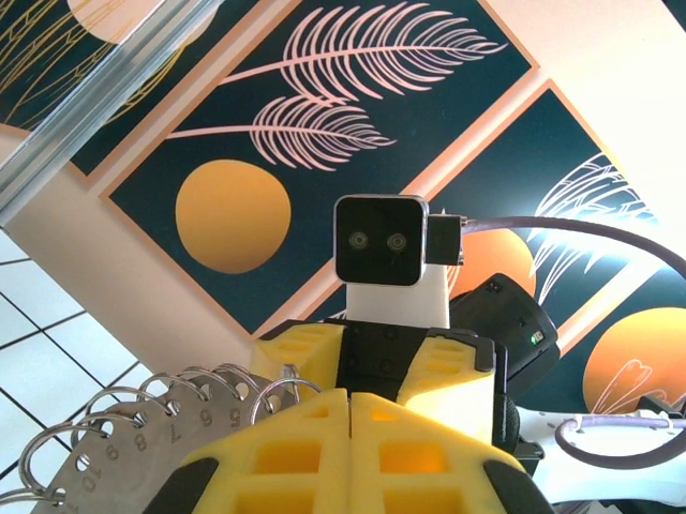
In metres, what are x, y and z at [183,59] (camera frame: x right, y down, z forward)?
(-0.234, -0.298, 0.626)

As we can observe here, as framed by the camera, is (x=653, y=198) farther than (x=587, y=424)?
Yes

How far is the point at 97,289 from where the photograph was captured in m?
0.64

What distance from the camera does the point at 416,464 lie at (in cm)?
7.2

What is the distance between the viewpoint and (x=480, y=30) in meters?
0.64

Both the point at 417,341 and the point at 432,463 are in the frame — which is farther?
the point at 417,341

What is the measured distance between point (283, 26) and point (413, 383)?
2.111 feet

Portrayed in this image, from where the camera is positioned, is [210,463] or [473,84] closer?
[210,463]

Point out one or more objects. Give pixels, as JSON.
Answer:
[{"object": "numbered keyring plate", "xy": [118, 455]}]

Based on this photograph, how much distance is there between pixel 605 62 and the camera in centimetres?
64.9

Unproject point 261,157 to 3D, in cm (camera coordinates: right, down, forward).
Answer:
(-12.3, -15.6, 65.1)

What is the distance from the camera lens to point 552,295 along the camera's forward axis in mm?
701

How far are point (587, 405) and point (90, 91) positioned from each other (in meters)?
0.94

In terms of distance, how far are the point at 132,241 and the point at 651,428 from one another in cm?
68.2

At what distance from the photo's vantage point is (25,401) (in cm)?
40.3

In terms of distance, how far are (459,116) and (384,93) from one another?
0.399 feet

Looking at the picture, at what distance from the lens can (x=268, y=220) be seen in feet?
2.18

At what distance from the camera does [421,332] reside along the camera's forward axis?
0.19 m
